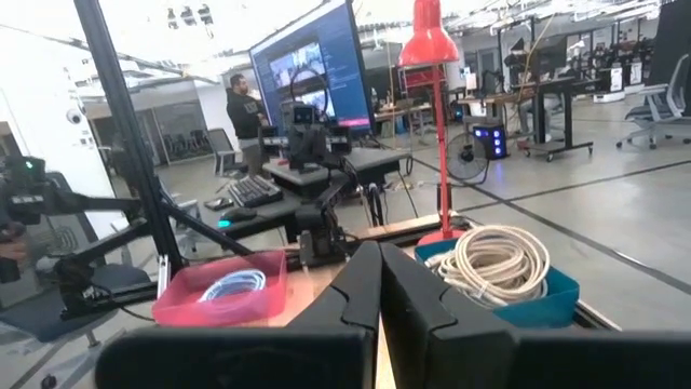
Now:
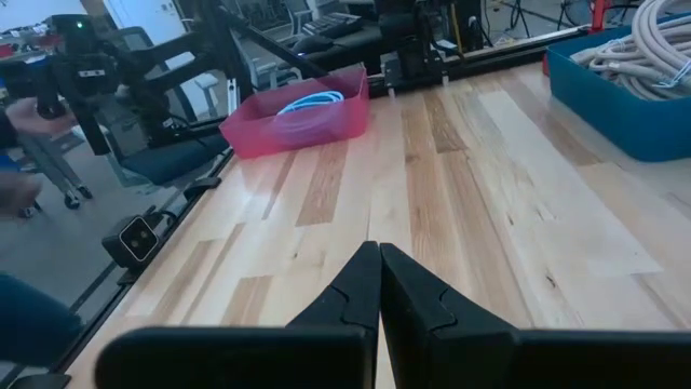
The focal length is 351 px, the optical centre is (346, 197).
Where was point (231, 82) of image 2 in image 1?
[163, 258]
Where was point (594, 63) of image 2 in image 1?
[440, 269]
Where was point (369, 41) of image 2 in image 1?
[287, 213]
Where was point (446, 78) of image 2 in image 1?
[348, 258]
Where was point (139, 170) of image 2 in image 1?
[21, 323]
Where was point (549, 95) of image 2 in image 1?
hidden
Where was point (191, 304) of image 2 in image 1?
out of view
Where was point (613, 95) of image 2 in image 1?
hidden
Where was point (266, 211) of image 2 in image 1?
out of view
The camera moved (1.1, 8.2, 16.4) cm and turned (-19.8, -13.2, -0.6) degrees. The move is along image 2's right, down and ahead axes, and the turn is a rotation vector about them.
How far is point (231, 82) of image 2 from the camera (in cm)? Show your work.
Match in image 1: (163, 258)
Lens distortion: small
Without the rotation = (163, 258) rotated by (19.8, 13.2, 0.6) degrees = (257, 134)
Parallax in y = 134 − 82 = 52 px
Pixels from centre = 134 − 197 = -63 px
Depth = (focal length × move down − pixels from centre × move ahead) / parallax = (351 × 8.2 − (-63) × 16.4) / 52 = (2878.2 − (-1033.2)) / 52 = 3911.4 / 52 = 75.2 cm
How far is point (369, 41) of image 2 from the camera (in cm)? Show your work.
Match in image 1: (287, 213)
Lens distortion: small
Without the rotation = (287, 213) rotated by (19.8, 13.2, 0.6) degrees = (369, 88)
Parallax in y = 88 − 41 = 47 px
Pixels from centre = 88 − 197 = -109 px
Depth = (focal length × move down − pixels from centre × move ahead) / parallax = (351 × 8.2 − (-109) × 16.4) / 47 = (2878.2 − (-1787.6)) / 47 = 4665.8 / 47 = 99.3 cm
